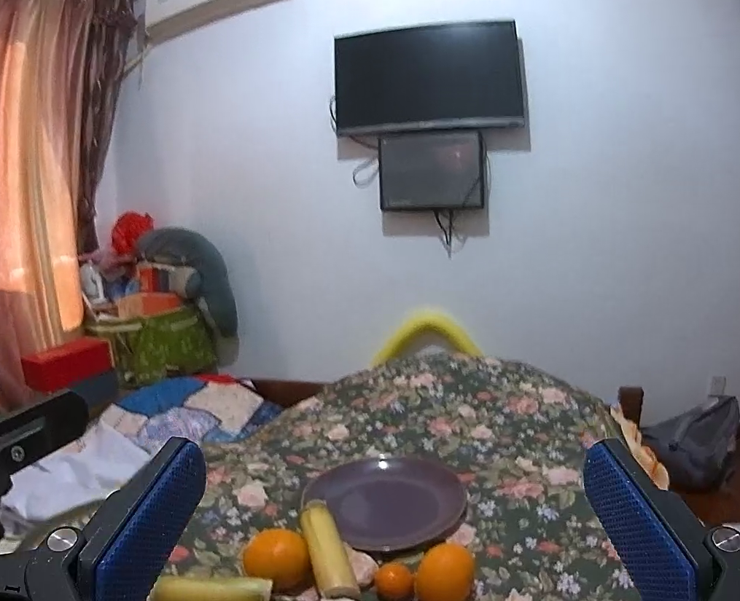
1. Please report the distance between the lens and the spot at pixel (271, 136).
1.85 meters
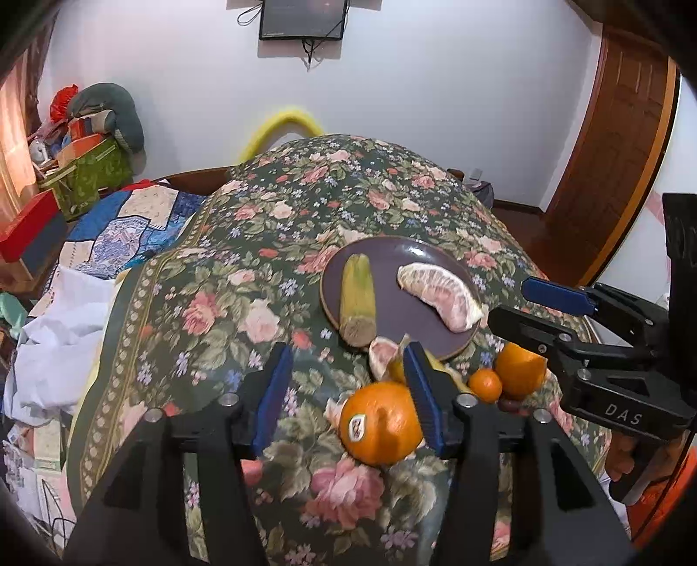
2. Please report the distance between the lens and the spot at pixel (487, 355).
0.27 meters
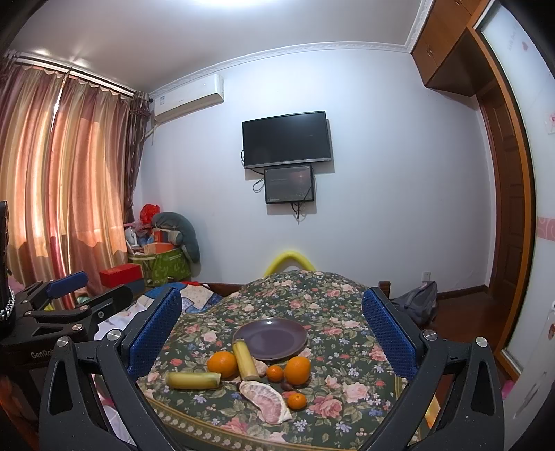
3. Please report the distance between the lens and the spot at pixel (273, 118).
1.65 meters
